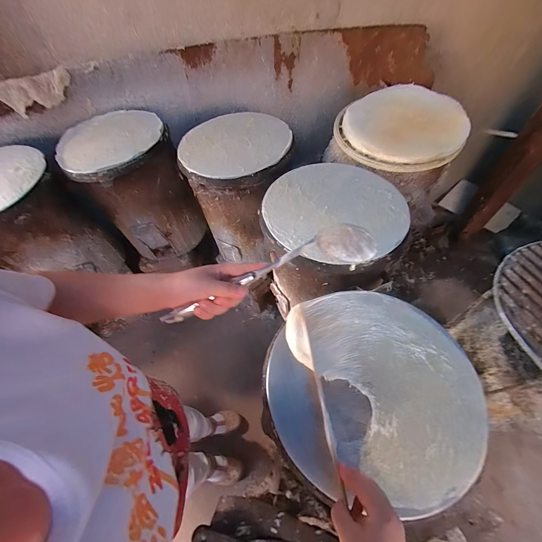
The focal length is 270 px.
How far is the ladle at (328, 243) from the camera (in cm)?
41.0
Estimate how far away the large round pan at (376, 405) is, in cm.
49.3
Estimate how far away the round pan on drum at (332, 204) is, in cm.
70.9
